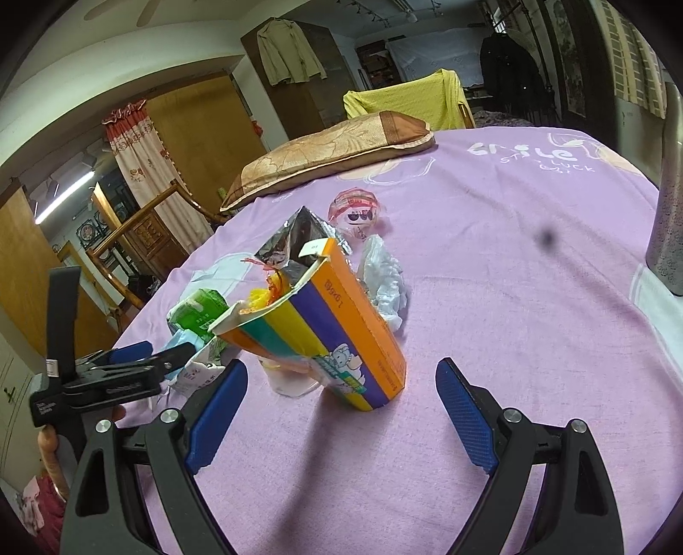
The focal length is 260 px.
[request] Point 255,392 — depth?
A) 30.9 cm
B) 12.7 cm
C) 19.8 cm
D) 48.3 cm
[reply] C
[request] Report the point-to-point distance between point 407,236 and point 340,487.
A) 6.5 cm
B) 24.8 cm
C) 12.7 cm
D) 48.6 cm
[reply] B
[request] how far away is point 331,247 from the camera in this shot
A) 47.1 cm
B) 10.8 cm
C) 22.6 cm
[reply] B
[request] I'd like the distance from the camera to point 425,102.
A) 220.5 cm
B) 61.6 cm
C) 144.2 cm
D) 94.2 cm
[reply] D
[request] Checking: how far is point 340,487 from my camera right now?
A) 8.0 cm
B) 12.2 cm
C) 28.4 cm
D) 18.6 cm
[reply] B
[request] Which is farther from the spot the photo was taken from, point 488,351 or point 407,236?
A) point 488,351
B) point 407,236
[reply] B
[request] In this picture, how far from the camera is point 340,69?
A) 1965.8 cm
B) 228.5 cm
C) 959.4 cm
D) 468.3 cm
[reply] B
